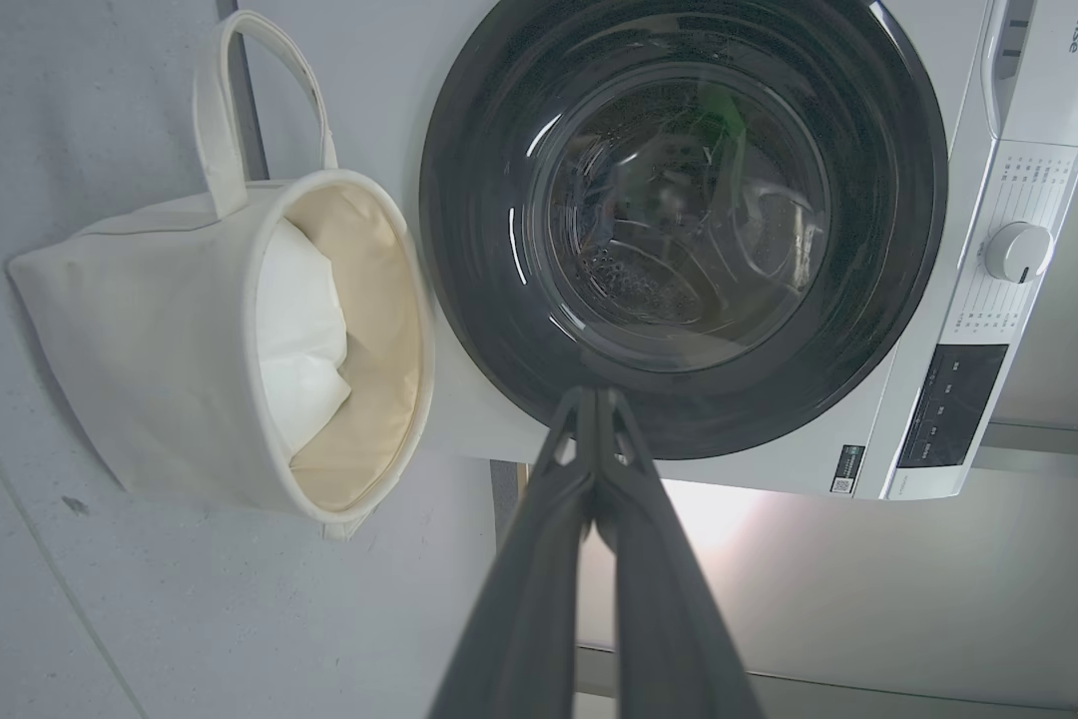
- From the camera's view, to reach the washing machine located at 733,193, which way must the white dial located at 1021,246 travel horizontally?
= left
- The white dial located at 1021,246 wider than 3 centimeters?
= yes
